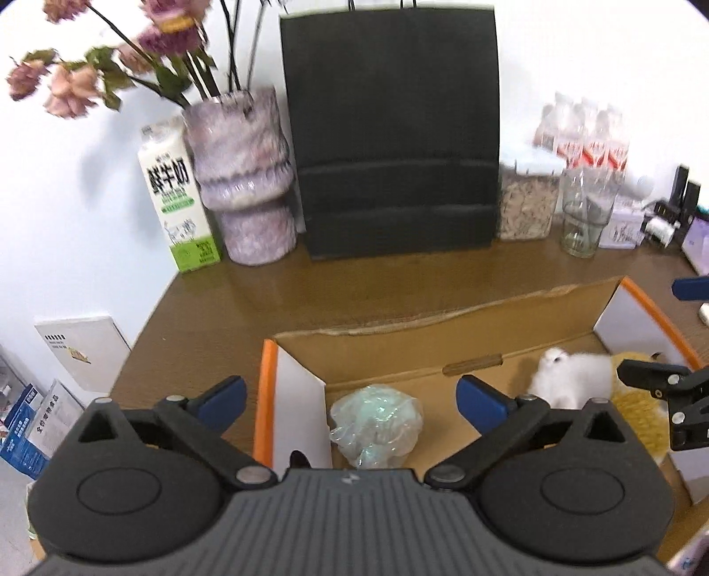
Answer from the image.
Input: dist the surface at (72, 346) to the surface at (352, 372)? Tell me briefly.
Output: Roughly 100.0 centimetres in a straight line.
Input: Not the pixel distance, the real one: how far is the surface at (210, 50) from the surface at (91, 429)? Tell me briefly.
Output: Estimated: 43.0 centimetres.
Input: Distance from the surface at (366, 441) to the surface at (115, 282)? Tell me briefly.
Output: Straight line: 70.8 centimetres.
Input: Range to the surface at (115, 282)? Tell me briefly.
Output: 62.3 centimetres from the camera.
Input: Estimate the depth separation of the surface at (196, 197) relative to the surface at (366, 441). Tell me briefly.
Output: About 22.0 centimetres further away.
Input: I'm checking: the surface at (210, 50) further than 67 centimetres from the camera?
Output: no
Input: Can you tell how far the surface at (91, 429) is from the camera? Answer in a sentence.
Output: That's 6.6 centimetres.
